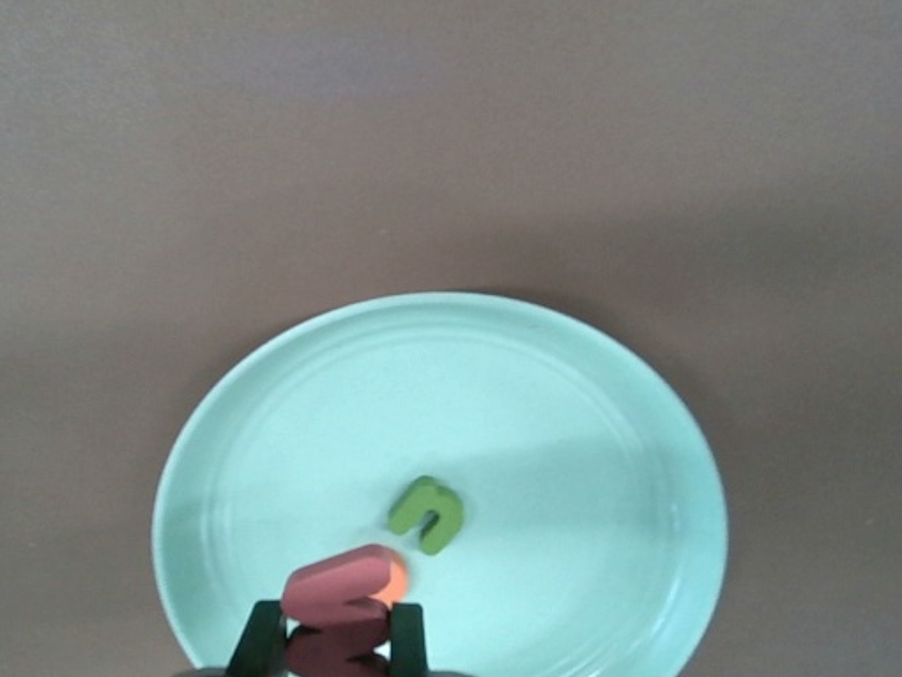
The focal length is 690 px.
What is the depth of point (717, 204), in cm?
21.7
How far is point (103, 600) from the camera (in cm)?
28.1
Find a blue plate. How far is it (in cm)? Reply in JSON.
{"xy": [572, 589], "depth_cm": 26.1}
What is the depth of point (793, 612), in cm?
26.7
